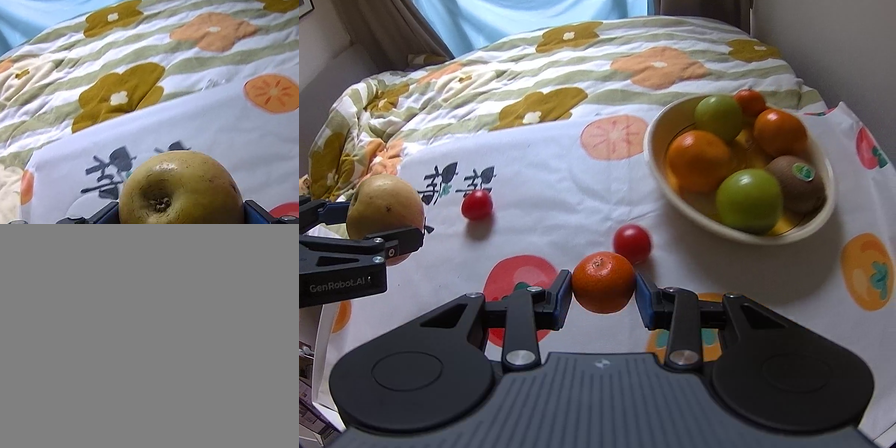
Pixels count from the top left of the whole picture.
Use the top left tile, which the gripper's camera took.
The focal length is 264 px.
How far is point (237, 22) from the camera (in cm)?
85.9
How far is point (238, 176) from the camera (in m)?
0.269
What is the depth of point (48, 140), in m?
0.629
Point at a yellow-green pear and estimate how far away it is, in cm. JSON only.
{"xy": [181, 212], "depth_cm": 11.2}
